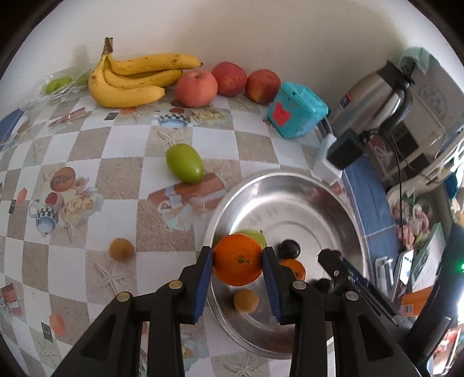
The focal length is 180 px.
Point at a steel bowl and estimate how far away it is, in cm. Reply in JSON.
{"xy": [284, 204], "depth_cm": 24.3}
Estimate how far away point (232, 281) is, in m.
0.121
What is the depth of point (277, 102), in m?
0.278
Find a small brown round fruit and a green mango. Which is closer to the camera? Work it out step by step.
Small brown round fruit: pixel (121, 249), depth: about 14.6 cm
Green mango: pixel (184, 161), depth: about 19.1 cm
Comparison: 14.6 < 19.1
Answer: small brown round fruit
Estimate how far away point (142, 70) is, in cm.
22.8
